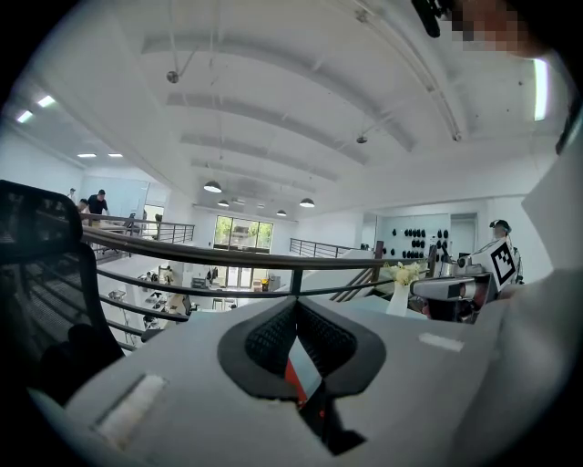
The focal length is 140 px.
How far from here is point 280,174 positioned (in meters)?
5.054

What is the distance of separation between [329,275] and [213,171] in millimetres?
5419

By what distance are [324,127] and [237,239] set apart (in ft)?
17.732

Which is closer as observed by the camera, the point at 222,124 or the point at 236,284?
the point at 222,124

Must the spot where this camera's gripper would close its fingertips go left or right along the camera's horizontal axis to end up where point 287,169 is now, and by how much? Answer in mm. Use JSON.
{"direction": "left", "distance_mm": 219}

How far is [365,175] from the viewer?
4114 millimetres

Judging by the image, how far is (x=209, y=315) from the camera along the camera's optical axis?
0.482 meters

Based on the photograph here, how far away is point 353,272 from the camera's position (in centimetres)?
276.7

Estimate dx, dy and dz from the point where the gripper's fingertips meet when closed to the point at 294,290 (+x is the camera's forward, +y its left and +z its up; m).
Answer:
(0.695, 0.000, -0.318)

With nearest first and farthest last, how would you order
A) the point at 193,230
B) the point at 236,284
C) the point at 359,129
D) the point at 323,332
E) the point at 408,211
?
1. the point at 323,332
2. the point at 359,129
3. the point at 408,211
4. the point at 193,230
5. the point at 236,284

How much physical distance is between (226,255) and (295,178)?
5.119 m

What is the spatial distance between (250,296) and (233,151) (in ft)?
14.271

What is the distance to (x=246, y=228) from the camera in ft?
20.008

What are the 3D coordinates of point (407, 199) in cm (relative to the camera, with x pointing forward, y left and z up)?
(286.0, -289.7, 78.3)

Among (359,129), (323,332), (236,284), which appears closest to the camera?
(323,332)

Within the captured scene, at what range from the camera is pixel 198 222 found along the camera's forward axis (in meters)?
5.571

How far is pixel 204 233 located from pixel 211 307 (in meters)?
3.263

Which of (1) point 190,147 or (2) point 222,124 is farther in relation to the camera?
(1) point 190,147

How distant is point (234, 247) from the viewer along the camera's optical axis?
5.879 metres

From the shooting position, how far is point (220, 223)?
578.7 cm

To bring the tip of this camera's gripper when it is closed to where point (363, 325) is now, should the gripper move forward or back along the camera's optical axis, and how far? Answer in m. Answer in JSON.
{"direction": "back", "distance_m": 0.054}

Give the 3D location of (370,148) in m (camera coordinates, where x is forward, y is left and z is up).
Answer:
(3.089, -2.060, 2.197)

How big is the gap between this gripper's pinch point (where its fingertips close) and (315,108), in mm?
3390

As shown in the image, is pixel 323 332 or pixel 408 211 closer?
pixel 323 332

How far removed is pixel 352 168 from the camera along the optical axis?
4.209 meters

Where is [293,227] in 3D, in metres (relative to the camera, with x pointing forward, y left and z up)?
(6.493, -0.021, 0.124)

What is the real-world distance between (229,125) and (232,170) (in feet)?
6.675
